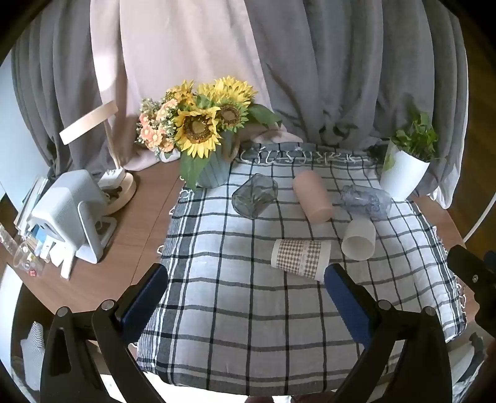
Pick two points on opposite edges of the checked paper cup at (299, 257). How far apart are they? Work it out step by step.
Real size ≈ 5.8 cm
Edge pixels: (295, 274), (305, 240)
Size in the image = sqrt((305 - 295)^2 + (274 - 240)^2) = 35 px
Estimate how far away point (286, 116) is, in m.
0.564
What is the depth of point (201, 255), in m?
0.356
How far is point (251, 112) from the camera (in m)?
0.427
